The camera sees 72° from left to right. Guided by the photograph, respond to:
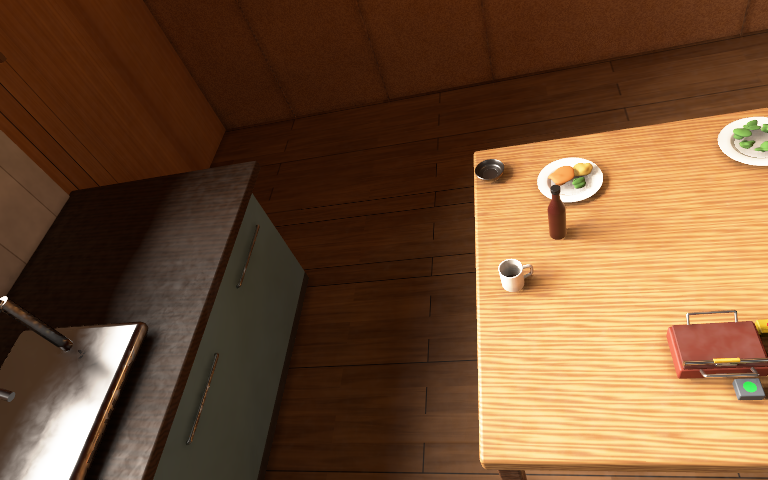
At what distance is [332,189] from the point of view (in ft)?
11.908

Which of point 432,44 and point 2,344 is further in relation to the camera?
point 432,44

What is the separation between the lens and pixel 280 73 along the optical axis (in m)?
4.022

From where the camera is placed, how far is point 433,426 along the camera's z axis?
7.862 feet

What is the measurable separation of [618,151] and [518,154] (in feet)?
1.264

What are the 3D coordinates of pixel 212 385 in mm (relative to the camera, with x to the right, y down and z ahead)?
(-698, 592, 2154)

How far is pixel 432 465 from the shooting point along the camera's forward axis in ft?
7.513

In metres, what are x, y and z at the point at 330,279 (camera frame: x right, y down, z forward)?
(-0.316, 0.233, 3.122)

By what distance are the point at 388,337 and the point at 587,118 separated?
1.907 m

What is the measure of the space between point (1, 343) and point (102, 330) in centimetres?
59.1

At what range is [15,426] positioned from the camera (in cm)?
180.9

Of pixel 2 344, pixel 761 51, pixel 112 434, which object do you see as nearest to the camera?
pixel 112 434

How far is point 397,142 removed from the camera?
3.753m

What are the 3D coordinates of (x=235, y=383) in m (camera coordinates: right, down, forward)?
(-0.649, 0.627, 2.312)

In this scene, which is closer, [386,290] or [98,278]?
[98,278]

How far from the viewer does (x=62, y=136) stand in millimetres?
2901

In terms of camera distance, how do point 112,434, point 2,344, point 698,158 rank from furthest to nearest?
1. point 2,344
2. point 698,158
3. point 112,434

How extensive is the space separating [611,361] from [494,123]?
232.5 centimetres

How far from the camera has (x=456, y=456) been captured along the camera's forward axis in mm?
2286

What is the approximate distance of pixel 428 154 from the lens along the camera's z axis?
3.579 meters

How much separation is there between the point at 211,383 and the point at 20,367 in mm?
691

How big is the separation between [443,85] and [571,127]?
1062 mm
